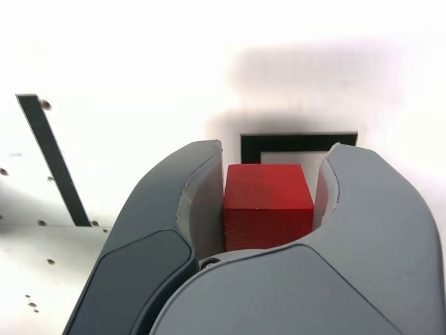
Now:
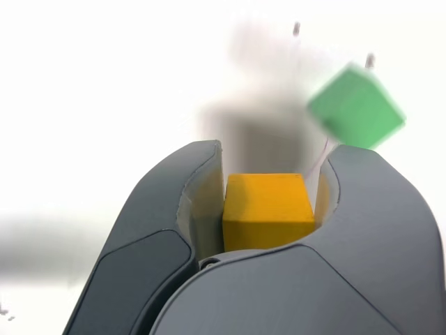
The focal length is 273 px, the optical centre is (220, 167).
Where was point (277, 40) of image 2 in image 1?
out of view
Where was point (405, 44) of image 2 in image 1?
out of view
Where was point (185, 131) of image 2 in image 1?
out of view
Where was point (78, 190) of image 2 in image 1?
out of view
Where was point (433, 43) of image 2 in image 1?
out of view
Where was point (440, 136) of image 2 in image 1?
out of view
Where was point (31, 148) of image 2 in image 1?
out of view
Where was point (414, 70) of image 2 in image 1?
out of view
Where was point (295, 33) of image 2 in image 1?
out of view
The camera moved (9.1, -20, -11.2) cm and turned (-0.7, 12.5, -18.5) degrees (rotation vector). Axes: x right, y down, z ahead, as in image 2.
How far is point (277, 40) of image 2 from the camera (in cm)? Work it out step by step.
In image 1: out of view, so can't triangulate
Estimated depth ≈ 18.7 cm
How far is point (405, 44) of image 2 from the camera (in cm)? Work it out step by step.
In image 1: out of view, so can't triangulate
Estimated depth ≈ 18.3 cm
